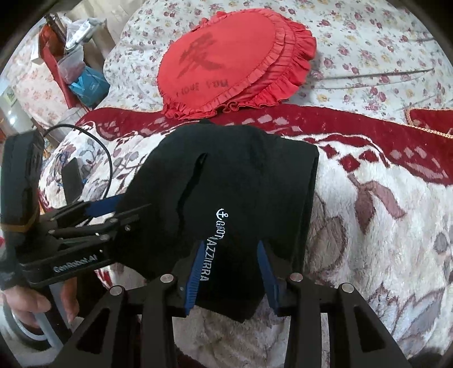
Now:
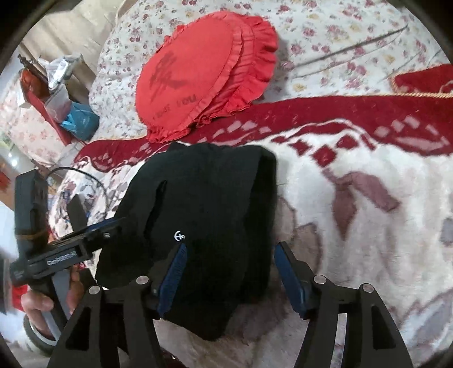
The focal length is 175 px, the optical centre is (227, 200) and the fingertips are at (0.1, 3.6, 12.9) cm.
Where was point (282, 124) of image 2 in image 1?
[313, 128]
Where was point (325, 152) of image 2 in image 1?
[350, 160]
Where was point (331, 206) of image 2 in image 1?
[354, 205]
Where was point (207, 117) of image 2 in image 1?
[235, 104]
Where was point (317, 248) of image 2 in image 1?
[342, 238]
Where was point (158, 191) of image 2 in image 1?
[197, 163]
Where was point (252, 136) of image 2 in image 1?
[286, 131]
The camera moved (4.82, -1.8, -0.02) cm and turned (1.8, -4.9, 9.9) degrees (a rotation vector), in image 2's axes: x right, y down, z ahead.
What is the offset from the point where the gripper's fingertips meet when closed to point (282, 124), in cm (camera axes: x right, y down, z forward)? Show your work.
Match in image 1: (313, 128)
Lens distortion: too large to triangulate
Depth by eye: about 20.6 cm
Right of the camera: about 7.2 cm
Down from the camera: about -9.9 cm
Offset = (right, down, depth) - fingertips = (7.2, -9.9, 20.6) - (0.1, 3.6, 12.9) = (7.1, -13.5, 7.7) cm
Between the fingers? no
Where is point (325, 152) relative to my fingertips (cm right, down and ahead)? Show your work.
Match in image 1: (350, 160)
Lens distortion: too large to triangulate
Depth by eye: about 15.4 cm
Right of the camera: about 10.0 cm
Down from the camera: about -4.9 cm
Offset = (right, down, depth) - fingertips = (10.0, -4.9, 15.4) - (0.1, 3.6, 12.9) = (9.9, -8.5, 2.5) cm
Between the fingers? no
